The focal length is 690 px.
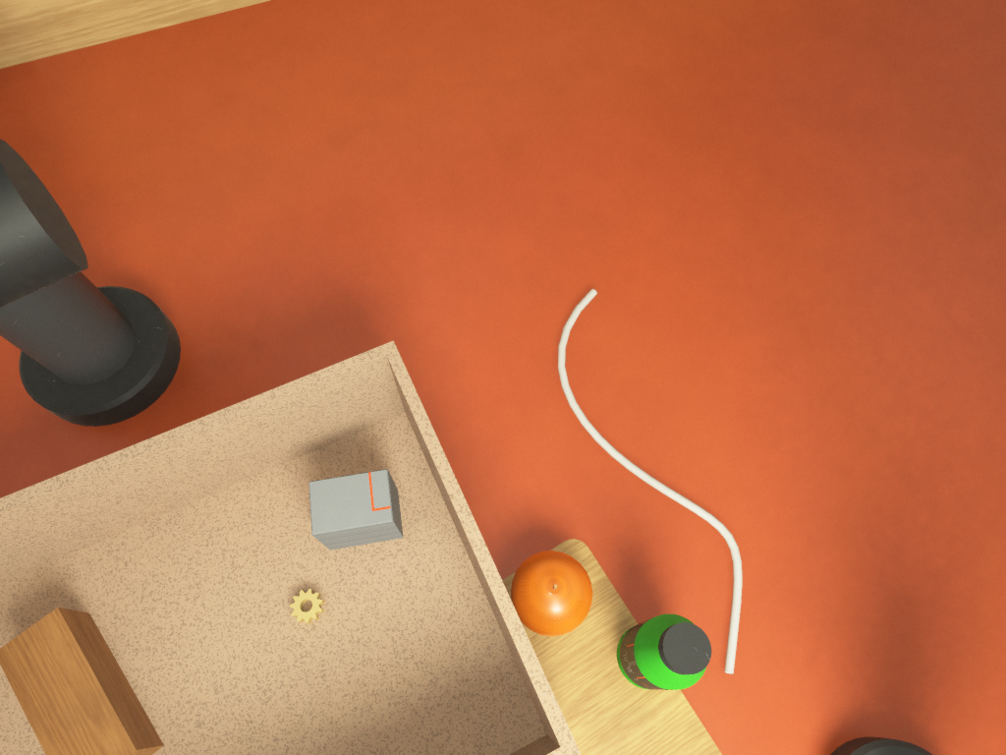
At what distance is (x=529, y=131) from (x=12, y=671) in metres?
0.663

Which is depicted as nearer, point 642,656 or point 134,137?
point 642,656

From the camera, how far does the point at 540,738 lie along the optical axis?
50.7cm

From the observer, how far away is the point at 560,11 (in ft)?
2.739

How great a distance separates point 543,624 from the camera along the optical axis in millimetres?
504

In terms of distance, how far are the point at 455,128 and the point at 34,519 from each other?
53.8 cm

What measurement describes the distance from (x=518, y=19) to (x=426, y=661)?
71.5cm

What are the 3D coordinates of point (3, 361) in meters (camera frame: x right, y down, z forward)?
(-0.460, -0.015, 0.638)

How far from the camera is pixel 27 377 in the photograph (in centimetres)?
59.4

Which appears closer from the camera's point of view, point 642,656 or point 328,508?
point 642,656

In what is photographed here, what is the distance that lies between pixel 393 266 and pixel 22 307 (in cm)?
30.9

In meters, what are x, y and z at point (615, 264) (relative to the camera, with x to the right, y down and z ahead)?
(0.112, -0.112, 0.689)

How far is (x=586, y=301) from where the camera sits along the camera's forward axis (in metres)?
0.664

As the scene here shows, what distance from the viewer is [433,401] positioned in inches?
24.68

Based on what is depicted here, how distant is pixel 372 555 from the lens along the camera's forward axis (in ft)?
1.856

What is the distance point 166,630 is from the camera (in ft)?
1.774

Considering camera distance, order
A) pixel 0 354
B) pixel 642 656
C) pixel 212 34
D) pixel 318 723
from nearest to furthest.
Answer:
pixel 642 656 → pixel 318 723 → pixel 0 354 → pixel 212 34

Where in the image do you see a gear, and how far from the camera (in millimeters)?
(301, 603), 542 millimeters
